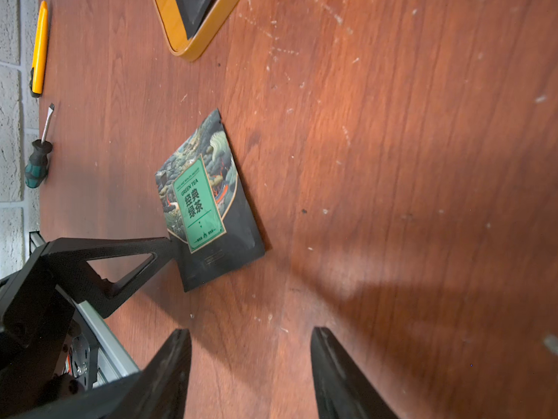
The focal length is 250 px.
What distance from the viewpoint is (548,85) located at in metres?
0.077

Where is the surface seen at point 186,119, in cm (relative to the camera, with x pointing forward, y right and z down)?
(16.4, -6.4, -5.7)

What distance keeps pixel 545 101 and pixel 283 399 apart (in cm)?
14.9

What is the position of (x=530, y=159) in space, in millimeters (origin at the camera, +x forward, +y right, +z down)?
(80, 71, -14)

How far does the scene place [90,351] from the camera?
0.891 ft

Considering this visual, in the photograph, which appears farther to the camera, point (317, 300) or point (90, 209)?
point (90, 209)

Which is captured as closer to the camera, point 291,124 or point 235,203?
point 291,124

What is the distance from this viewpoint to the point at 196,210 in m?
0.161

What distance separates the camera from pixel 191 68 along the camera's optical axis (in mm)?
159

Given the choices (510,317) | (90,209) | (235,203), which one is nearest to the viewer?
(510,317)

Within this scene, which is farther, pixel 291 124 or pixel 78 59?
pixel 78 59

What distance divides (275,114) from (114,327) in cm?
26.7

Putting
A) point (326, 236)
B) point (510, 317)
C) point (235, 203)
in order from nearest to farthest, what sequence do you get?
point (510, 317) → point (326, 236) → point (235, 203)

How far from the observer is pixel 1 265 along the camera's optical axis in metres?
0.485

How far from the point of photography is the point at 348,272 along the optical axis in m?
0.110

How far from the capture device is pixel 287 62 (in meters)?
0.120

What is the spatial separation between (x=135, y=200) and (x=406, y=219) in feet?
0.686

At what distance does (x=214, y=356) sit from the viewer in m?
0.160

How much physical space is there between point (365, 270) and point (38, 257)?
0.198 metres

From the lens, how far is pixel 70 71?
1.018ft

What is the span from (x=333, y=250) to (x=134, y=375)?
9.6 cm

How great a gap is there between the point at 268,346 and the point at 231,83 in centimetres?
13.7

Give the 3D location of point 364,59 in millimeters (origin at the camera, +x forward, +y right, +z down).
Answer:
(101, 33, -55)
